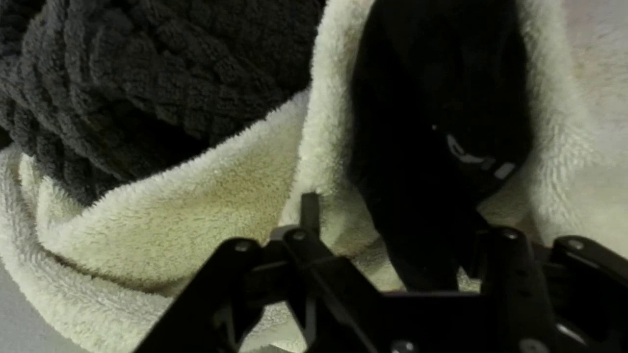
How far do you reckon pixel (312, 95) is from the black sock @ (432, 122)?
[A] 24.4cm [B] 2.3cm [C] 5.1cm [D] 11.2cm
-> C
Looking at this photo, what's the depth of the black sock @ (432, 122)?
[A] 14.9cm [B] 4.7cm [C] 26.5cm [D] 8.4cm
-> A
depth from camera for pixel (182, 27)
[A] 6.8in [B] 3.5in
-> A
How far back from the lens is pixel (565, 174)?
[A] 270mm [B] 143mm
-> B
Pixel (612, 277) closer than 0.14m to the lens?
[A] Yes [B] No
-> A
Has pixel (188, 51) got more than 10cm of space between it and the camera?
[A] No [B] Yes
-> B
